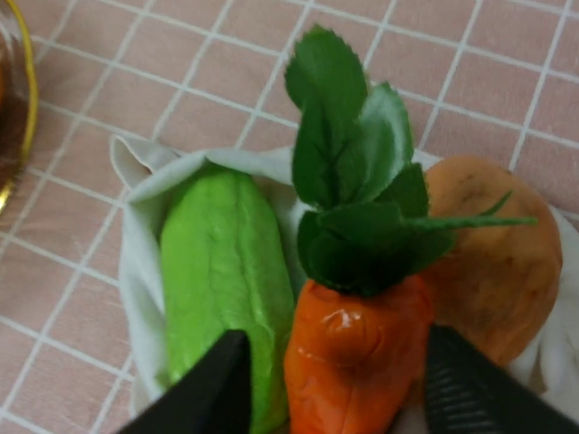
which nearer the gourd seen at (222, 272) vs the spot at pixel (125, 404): gourd seen at (222, 272)
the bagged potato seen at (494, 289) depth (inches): 7
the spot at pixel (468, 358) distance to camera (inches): 4
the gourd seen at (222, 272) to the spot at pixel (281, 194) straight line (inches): 2
